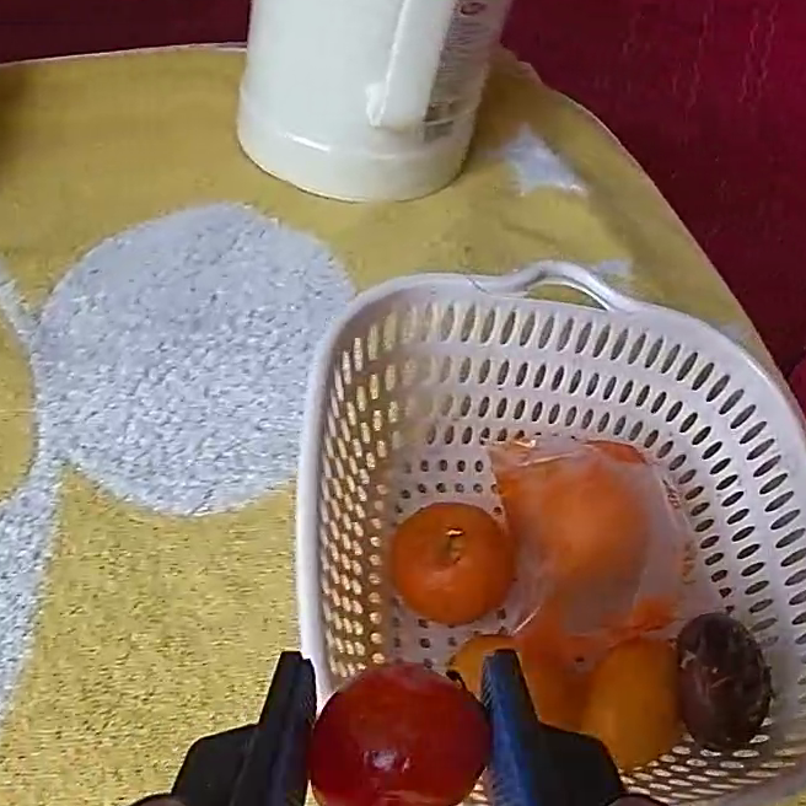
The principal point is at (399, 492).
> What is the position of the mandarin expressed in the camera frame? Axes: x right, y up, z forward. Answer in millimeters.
(16, -24, 225)
